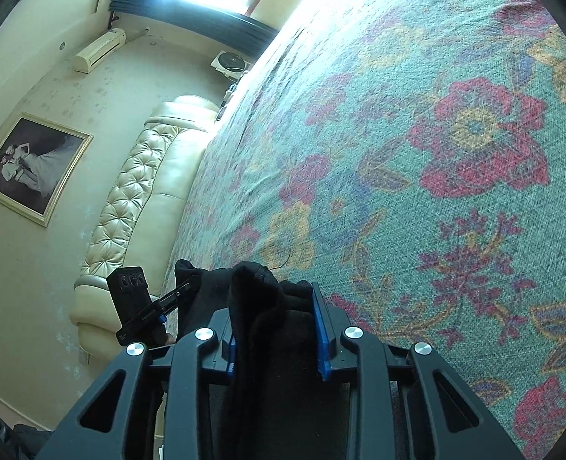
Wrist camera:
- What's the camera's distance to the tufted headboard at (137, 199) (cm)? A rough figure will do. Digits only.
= 127
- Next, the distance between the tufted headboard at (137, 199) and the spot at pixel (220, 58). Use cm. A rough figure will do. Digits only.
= 200
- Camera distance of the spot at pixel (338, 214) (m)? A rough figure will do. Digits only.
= 0.15
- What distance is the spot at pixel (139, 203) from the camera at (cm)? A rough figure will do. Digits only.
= 127
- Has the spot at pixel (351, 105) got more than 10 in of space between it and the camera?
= no
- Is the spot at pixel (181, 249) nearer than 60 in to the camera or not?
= yes
